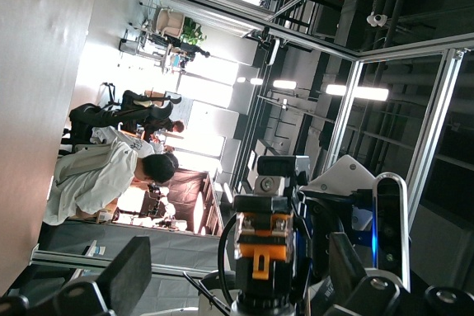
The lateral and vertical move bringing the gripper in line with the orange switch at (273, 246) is 0.7 in to the right and 1.9 in down.
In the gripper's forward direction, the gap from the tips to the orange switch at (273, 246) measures 3.7 in.
